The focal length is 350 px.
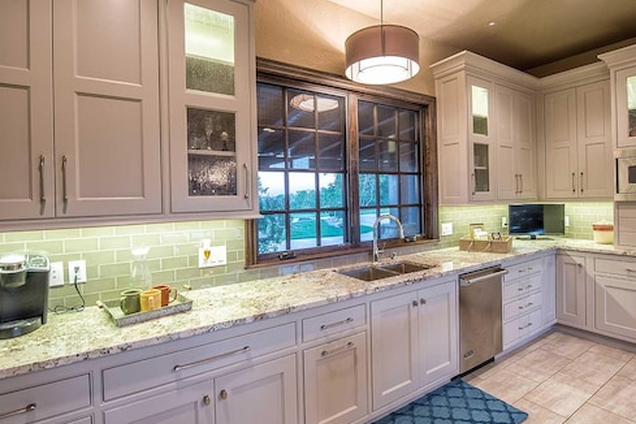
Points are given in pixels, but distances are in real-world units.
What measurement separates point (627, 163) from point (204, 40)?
3541 millimetres

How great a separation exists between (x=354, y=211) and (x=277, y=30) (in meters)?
1.47

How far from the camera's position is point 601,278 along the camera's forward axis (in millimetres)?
3113

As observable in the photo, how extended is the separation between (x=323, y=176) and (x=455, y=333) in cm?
155

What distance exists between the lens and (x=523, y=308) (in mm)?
3106

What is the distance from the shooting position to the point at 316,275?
8.11 ft

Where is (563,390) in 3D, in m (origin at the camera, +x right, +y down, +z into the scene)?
(1.78, 1.29, 2.49)

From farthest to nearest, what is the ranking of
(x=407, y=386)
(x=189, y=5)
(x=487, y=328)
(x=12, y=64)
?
(x=487, y=328) > (x=407, y=386) > (x=189, y=5) > (x=12, y=64)

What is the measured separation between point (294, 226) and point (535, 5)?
2.63 meters

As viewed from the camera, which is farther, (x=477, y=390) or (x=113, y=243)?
(x=477, y=390)

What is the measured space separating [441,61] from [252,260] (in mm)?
2504

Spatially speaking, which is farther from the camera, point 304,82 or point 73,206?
point 304,82

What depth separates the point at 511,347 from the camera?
9.91 ft

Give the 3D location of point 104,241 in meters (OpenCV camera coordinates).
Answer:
(-1.12, 0.15, 1.92)

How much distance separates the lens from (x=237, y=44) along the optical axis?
1.95m

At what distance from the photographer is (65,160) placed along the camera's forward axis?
1.56 m

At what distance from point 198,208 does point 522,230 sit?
12.0 ft

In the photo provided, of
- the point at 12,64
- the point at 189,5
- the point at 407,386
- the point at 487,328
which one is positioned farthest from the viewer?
the point at 487,328

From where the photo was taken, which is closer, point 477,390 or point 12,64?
point 12,64

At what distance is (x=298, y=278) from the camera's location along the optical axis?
7.79 ft

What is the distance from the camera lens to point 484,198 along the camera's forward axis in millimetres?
3269

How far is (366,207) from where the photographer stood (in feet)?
9.77

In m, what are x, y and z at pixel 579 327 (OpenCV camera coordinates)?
(2.54, 1.11, 3.30)
